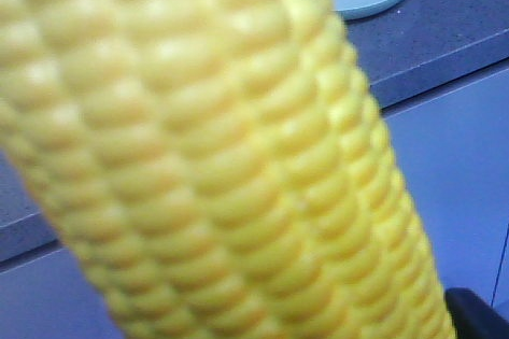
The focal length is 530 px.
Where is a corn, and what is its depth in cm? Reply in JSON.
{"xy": [195, 132], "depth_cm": 6.4}
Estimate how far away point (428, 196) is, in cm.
77.3
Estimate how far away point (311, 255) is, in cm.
7.1
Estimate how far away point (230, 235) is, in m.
0.067
